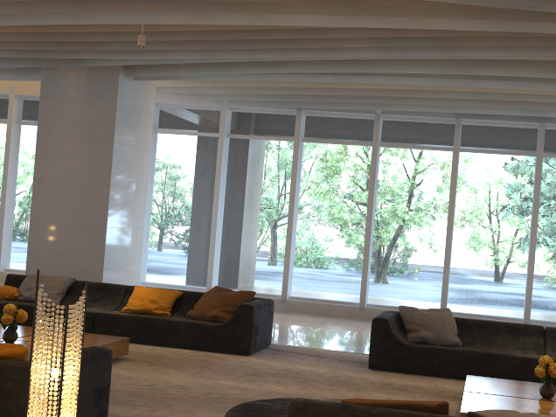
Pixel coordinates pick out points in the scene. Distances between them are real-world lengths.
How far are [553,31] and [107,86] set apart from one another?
22.8 feet

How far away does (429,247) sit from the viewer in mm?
13049

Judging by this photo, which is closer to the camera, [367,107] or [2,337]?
[2,337]

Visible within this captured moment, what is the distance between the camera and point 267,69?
10.5 metres

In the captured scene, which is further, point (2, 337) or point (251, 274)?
point (251, 274)

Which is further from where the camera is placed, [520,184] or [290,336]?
[520,184]

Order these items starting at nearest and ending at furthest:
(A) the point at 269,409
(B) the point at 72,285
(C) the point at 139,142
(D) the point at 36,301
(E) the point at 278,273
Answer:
1. (D) the point at 36,301
2. (A) the point at 269,409
3. (B) the point at 72,285
4. (C) the point at 139,142
5. (E) the point at 278,273

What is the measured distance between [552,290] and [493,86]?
14.0 feet

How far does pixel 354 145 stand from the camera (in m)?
13.5

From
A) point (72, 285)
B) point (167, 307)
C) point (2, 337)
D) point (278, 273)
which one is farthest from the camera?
point (278, 273)

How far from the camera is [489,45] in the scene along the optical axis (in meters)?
8.14

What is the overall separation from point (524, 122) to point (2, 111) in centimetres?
968

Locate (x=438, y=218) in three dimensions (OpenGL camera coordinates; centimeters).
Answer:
(273, -16, -1303)

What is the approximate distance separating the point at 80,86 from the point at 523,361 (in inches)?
300

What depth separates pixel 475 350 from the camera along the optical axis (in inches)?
317

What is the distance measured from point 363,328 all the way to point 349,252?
190 centimetres

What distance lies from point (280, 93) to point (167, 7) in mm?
5040

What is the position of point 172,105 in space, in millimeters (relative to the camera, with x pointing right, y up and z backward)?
(-1884, 1860, -14327)

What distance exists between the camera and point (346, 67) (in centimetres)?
990

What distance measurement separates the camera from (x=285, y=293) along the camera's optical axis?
13.5 m

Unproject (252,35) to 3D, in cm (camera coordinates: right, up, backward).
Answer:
(-30, 205, -932)

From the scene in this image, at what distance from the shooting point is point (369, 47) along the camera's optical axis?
8.85 meters

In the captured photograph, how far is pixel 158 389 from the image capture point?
265 inches
